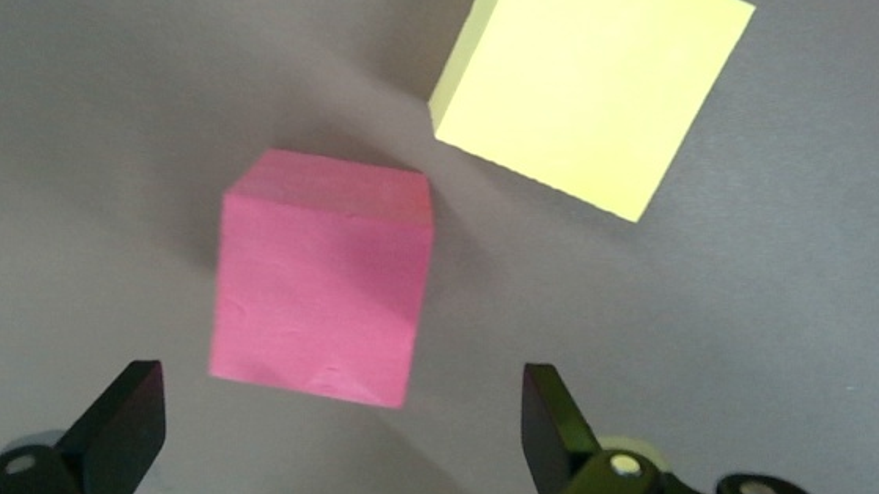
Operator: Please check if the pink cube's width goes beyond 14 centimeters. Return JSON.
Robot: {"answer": false}
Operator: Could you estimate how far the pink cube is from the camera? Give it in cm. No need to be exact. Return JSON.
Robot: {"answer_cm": 17}
